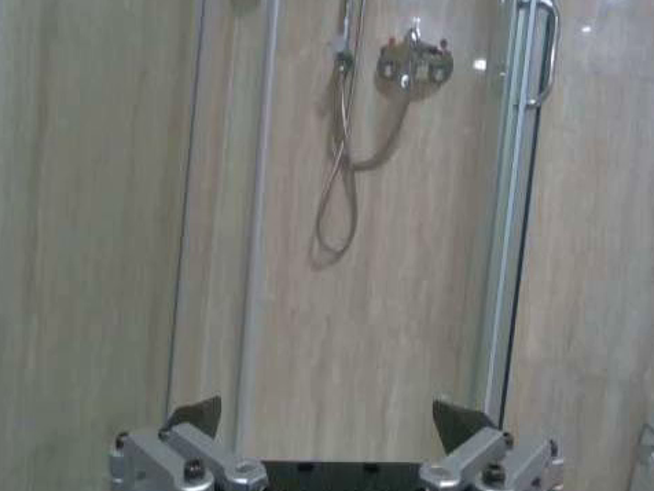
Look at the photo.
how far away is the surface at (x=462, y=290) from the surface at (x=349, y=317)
Approximately 32.6 cm.
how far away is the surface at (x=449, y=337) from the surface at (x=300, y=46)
Approximately 80.2 cm.
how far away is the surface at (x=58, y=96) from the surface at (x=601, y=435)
Approximately 139.7 cm.
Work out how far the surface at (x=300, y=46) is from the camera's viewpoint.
Approximately 140.5 cm.
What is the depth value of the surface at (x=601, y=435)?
Approximately 119.9 cm.
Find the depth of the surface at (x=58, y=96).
Approximately 77.7 cm.
